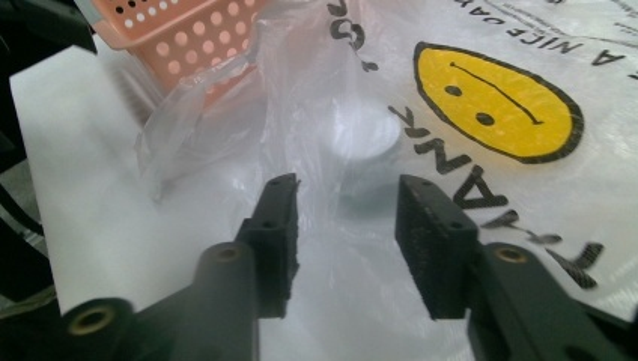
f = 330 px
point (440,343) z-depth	6.0 inches
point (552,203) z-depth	6.7 inches
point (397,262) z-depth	7.0 inches
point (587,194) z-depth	6.6 inches
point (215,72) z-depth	9.9 inches
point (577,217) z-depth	6.4 inches
